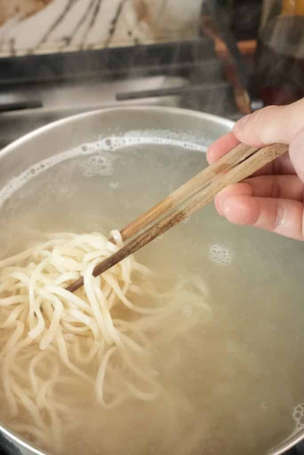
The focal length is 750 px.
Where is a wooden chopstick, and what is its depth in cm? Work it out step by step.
Location: (234, 174)
Edge pixels: (68, 287), (281, 144)
Size in pixels = √((281 - 68)² + (287 - 144)²) = 257 px
Physical size ≈ 18.0 cm
Depth = focal length · physical size / size in pixels = 750 · 18.0 / 257 = 52.5 cm
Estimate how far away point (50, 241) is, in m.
0.590
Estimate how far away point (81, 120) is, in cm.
65.4
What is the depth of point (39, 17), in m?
0.718
